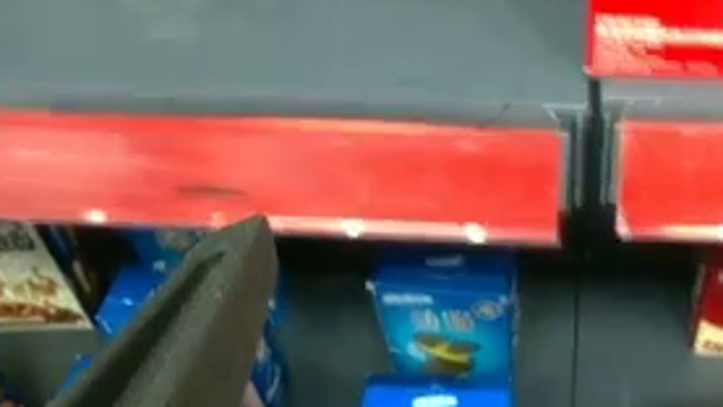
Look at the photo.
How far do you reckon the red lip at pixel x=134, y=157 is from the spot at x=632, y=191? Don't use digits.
eighteen centimetres
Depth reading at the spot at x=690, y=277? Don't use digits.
sixty-eight centimetres
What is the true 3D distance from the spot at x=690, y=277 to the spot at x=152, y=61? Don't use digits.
fifty centimetres
